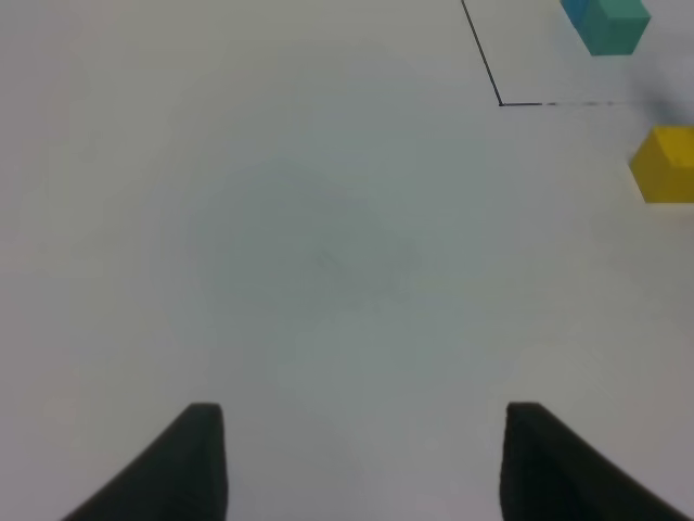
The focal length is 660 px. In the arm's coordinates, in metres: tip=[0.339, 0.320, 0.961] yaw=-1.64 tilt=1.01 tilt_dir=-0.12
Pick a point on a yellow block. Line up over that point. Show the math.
Yellow block: pixel (664, 163)
Where the gripper would land: below the image
Gap right in the image: about 0.237 m
Gap up in the image: about 0.280 m
Image right, in the arm's axes = (cos(yaw), sin(yaw)) = (cos(-1.64), sin(-1.64)) = (-0.069, -0.998)
Image up, in the arm's axes = (-sin(yaw), cos(yaw)) = (0.998, -0.069)
Move = gap right * image right + gap up * image up = 0.237 * (-0.069, -0.998) + 0.280 * (0.998, -0.069) = (0.263, -0.256) m
New position = tip + move = (0.339, 0.320) + (0.263, -0.256) = (0.602, 0.064) m
Length of the move = sqrt(0.263^2 + (-0.256)^2) = 0.367 m
Lined up before moving (within 0.02 m)? 0.367 >= 0.02, so no
